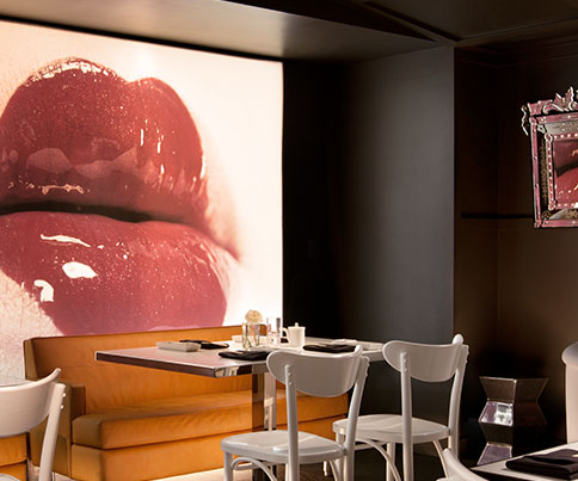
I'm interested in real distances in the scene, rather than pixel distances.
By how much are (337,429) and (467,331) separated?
2284 millimetres

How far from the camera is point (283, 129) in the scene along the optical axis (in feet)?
22.5

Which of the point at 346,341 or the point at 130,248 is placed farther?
the point at 130,248

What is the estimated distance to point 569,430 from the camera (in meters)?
4.78

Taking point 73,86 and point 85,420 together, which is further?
point 73,86

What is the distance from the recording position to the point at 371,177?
22.2 ft

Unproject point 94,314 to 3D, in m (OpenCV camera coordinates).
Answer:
(-1.20, 0.46, 5.79)

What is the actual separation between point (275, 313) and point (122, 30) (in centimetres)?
223

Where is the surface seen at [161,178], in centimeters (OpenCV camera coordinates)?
(-83, -40, 612)

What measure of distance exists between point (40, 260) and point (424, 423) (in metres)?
2.47

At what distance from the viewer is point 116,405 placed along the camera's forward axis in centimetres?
536

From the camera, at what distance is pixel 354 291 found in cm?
690

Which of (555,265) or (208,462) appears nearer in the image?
(208,462)

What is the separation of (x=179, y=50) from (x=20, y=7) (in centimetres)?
132

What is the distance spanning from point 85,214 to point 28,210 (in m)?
0.37

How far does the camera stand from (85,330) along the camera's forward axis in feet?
18.8

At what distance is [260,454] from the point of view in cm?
381

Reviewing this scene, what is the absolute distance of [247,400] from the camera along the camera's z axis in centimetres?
551

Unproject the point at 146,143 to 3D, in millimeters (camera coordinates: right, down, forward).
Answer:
(-916, -620, 6057)

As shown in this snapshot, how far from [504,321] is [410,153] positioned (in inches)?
53.9

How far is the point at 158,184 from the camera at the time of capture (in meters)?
6.10
